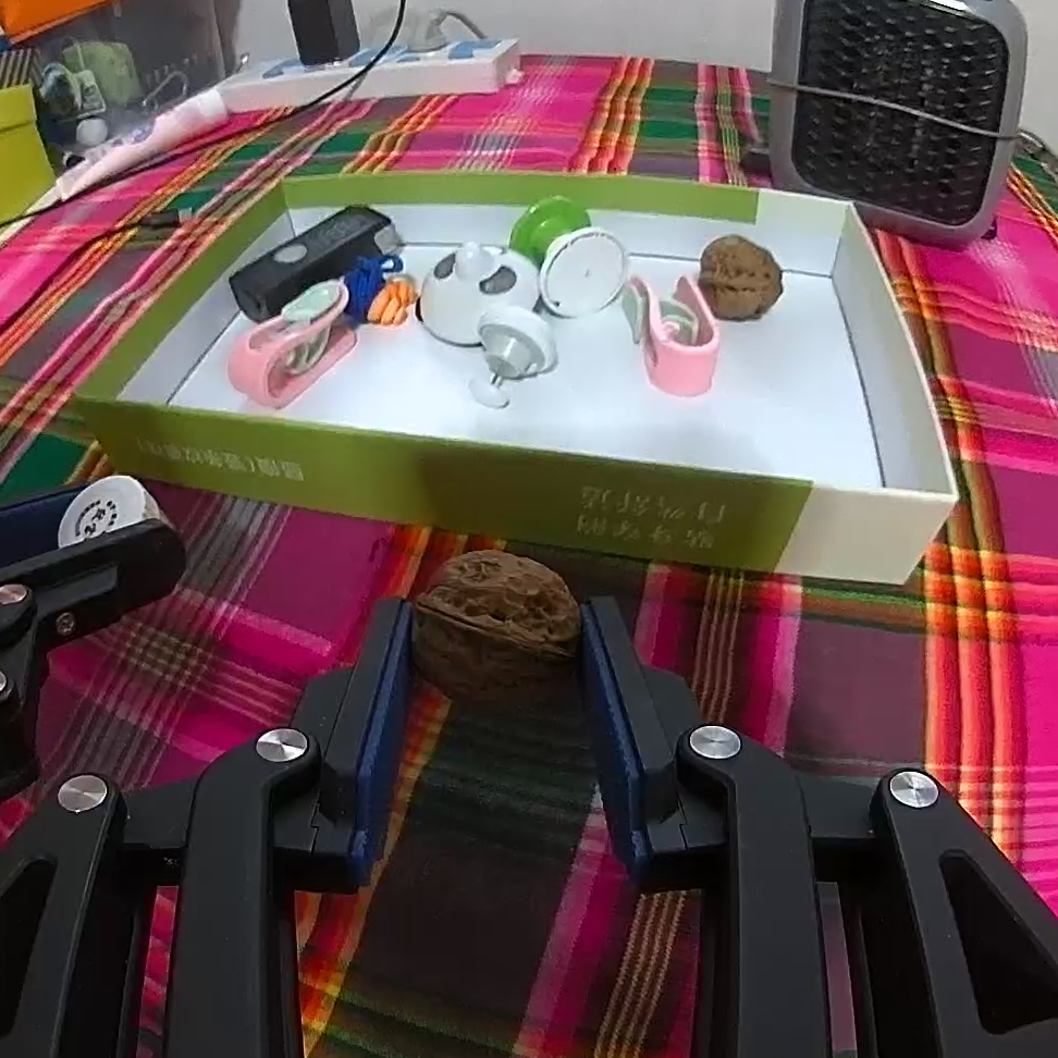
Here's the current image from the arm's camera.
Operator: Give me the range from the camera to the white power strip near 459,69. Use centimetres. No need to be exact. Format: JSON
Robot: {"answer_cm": 42}
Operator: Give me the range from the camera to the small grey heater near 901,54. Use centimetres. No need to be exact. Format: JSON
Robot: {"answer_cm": 20}
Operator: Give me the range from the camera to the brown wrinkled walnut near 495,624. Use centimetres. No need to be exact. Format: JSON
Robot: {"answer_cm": 11}
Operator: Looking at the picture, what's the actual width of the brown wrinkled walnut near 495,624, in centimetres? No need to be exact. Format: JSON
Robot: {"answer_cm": 3}
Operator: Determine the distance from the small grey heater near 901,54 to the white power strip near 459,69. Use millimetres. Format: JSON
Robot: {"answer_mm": 311}
